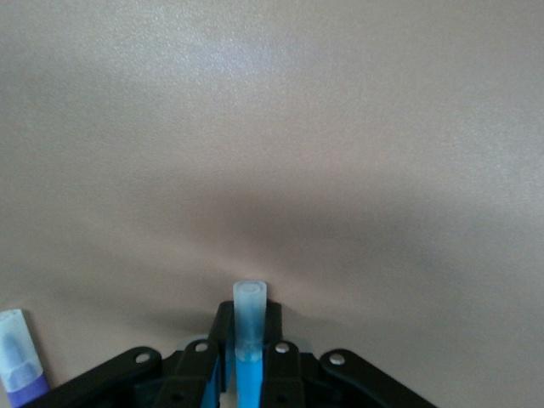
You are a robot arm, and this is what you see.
1. Is the gap between the camera and the point at (144, 223) smaller than 0.1 m? (Y/N)
N.
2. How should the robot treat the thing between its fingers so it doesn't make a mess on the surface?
Grip it firmly by its body and leave the cap on so the ink can't mark anything.
3. Tell me which of the point at (382, 390) and the point at (219, 325) is more distant from the lens.
point at (219, 325)
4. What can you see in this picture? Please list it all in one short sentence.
There are two capped markers, a black gripper and a plain greyish-beige surface.
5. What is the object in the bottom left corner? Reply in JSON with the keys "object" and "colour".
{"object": "capped marker", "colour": "purple-blue with a pale translucent cap"}
6. How far away from the viewer does the blue marker at (251, 327) sit, in meters? No need to be exact. Digits only.
0.15
